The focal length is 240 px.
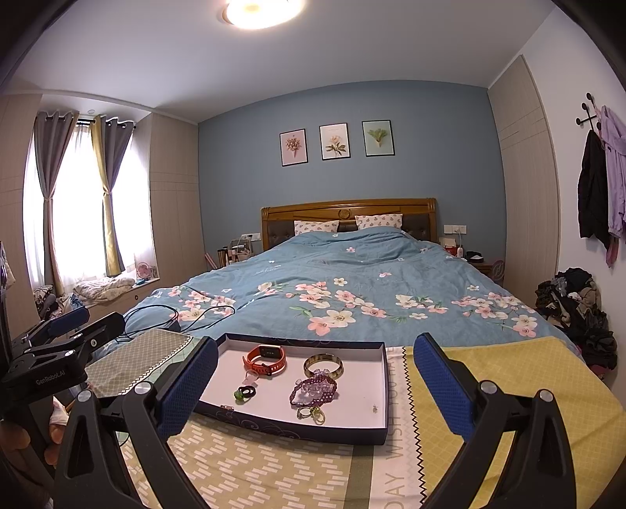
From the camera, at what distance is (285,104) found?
223.0 centimetres

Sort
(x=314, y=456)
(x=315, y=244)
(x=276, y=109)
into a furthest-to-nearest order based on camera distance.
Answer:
(x=276, y=109)
(x=315, y=244)
(x=314, y=456)

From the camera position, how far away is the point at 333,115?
2.142 m

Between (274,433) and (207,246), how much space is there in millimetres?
3031

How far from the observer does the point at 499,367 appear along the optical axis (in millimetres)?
276

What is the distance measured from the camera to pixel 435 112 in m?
1.851

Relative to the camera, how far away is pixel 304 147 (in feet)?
7.546

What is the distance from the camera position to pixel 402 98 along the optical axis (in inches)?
74.96

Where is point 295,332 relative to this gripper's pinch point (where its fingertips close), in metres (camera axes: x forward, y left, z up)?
(0.483, 0.051, -0.123)

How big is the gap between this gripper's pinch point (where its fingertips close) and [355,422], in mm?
192

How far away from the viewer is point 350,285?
1013 mm

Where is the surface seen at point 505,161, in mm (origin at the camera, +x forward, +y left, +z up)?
(1686, -1964, 1124)

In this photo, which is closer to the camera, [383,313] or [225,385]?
[225,385]

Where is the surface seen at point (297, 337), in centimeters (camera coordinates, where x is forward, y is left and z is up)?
(60.1, 4.3, -16.9)

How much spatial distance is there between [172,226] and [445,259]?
2.663 metres

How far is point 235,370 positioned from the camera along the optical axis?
36.4 centimetres

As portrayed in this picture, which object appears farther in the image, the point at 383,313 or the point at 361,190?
the point at 361,190

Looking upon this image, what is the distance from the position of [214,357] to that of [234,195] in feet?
9.333

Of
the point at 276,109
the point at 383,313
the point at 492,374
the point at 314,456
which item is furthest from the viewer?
the point at 276,109

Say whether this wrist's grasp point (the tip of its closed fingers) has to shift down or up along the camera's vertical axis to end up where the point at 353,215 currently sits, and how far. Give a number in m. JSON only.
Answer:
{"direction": "up", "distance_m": 0.578}

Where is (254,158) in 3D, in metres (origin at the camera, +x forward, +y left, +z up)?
(2.474, 0.687, 1.285)

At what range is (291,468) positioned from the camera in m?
0.184

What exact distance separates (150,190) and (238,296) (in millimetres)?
1920

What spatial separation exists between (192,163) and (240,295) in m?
2.431

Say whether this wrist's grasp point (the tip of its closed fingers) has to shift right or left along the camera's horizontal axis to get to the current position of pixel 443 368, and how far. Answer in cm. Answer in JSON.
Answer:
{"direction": "right", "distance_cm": 4.9}

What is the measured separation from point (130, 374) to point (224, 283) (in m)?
0.972

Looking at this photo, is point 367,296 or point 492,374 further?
point 367,296
